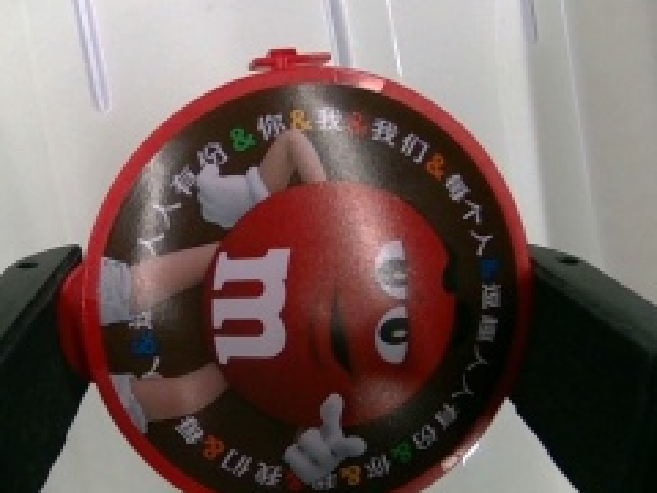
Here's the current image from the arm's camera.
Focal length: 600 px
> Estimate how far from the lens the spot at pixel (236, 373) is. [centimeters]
About 7.3 cm from the camera.
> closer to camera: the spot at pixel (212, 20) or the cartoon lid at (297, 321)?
The cartoon lid at (297, 321) is closer.
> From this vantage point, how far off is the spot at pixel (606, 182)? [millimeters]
177 mm or so.
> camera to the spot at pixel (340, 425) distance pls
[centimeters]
7.6 cm from the camera.
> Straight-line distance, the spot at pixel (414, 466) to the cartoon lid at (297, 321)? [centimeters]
Just about 2.4 cm.
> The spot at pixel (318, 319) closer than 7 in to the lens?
yes
